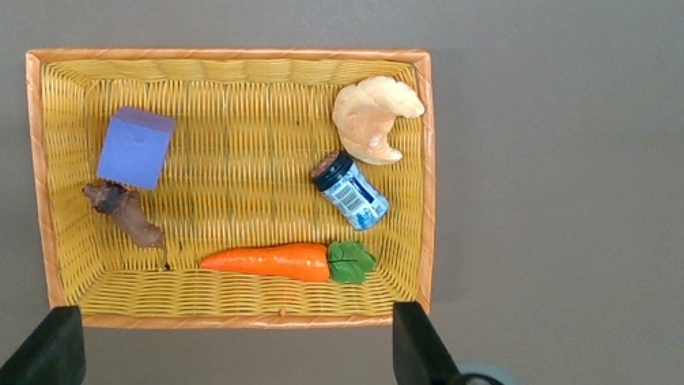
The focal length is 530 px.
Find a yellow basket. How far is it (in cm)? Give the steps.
Position in the image: (252, 109)
Edge pixels: (37, 188), (434, 188)
Apparent span = 434 − 37 = 397 px
True span ≈ 39.3 cm
Depth = focal length × true span ÷ apparent span = 530 × 39.3 ÷ 397 = 52.5 cm
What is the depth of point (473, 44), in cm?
57.6
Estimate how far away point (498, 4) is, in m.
0.571
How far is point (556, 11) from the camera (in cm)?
57.3
